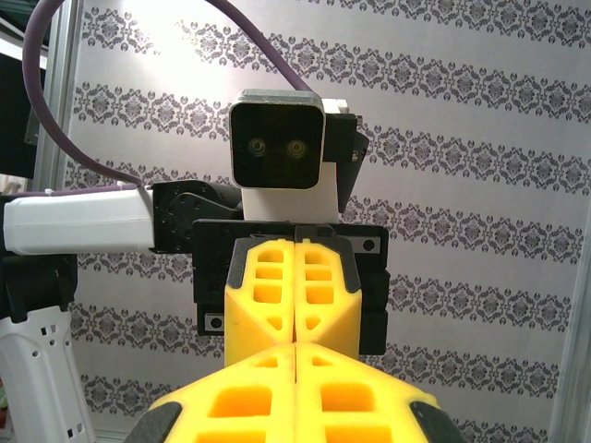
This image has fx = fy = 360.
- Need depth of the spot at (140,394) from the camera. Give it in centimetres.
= 68
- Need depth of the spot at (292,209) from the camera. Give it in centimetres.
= 20
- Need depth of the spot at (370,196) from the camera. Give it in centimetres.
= 68
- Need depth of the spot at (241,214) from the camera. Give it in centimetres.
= 27
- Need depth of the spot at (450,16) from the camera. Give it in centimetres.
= 67
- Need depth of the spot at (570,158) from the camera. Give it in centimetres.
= 69
